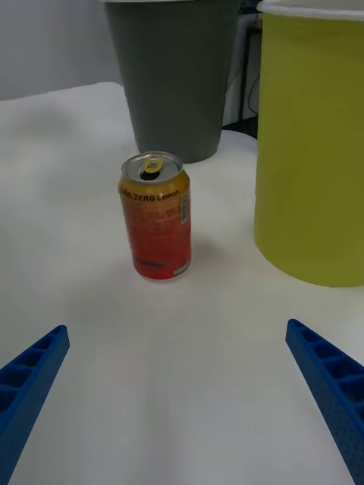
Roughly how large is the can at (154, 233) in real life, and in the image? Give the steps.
Physical size ≈ 12.9 cm
Edge pixels: (153, 152), (156, 279)
Size in pixels = sqrt((156 - 153)^2 + (279 - 152)^2) = 127 px
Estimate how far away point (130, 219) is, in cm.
27.4
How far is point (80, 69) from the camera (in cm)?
154.4
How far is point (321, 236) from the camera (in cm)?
28.0
